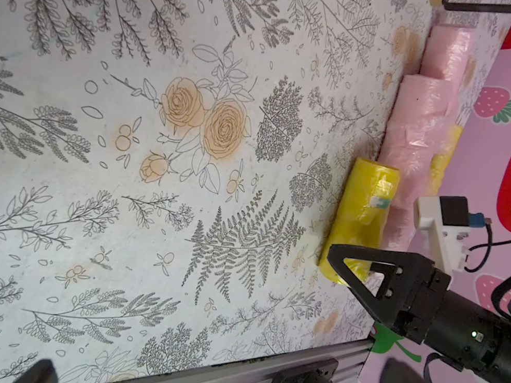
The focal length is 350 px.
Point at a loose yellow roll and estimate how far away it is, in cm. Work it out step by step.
Position in the image: (360, 218)
Opposite edges: (336, 214), (382, 231)
Apparent span = √((382 − 336)² + (231 − 214)²) = 49 px
Physical span ≈ 5.4 cm
Depth = focal length × physical span ÷ apparent span = 350 × 5.4 ÷ 49 = 38.6 cm
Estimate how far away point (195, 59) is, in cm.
19.9
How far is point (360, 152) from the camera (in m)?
0.386
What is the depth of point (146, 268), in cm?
22.4
